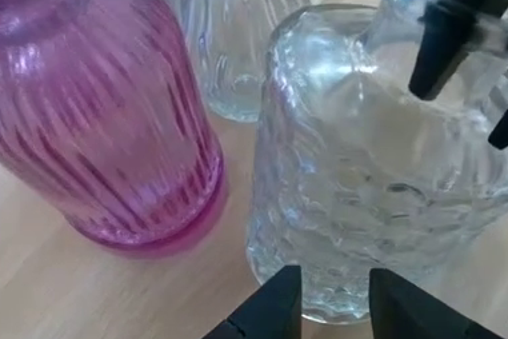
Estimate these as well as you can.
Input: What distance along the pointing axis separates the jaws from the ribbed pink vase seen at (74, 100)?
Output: 0.005 m.
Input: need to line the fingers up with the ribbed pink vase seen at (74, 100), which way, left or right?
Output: Left.
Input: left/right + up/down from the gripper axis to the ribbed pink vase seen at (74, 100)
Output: 0.063 m left, 0.045 m up.
